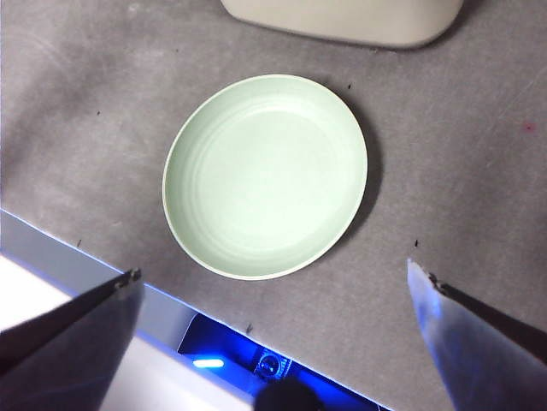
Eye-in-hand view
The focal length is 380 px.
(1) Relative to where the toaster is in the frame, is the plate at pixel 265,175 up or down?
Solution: down
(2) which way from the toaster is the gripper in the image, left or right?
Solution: left
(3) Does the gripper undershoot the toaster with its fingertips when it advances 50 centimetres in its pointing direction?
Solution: no
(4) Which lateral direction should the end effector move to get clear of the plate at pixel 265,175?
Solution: right
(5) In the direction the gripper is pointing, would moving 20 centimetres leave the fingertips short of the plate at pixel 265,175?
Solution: yes
